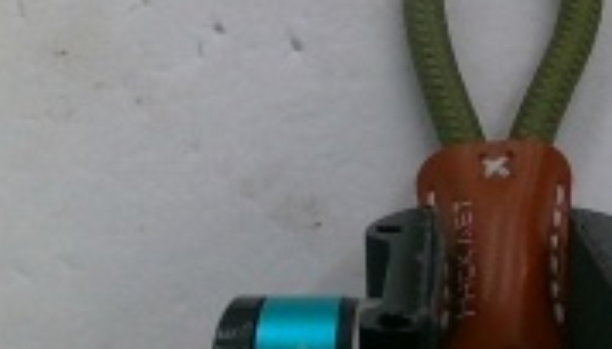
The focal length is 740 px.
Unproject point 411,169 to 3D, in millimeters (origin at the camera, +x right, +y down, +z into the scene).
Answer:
(18, -1, 121)

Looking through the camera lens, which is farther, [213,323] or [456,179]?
[213,323]

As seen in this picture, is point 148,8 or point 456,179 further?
point 148,8

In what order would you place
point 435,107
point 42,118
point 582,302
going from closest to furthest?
1. point 582,302
2. point 435,107
3. point 42,118

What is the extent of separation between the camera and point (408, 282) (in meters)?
0.078

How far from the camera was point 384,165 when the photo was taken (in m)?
0.122

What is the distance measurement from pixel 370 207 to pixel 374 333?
5.0 centimetres

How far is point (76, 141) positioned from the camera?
0.132m

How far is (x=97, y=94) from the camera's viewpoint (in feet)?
0.443

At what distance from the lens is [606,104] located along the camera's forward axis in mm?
122

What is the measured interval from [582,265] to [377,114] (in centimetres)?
5.2

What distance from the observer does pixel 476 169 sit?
9.3cm

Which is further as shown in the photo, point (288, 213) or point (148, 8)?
point (148, 8)

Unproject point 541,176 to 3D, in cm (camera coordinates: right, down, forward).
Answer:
(3.0, 0.0, 9.1)

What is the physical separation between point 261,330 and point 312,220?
3.9 cm

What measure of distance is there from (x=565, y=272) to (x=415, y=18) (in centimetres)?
5.3

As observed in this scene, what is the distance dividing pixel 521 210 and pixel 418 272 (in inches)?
0.72

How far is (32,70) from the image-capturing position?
13.9cm

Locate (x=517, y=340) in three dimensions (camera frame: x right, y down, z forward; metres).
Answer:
(0.025, 0.019, 0.084)

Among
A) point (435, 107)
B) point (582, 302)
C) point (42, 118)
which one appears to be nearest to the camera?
point (582, 302)

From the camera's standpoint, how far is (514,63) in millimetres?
127

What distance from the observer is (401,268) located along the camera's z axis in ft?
0.264
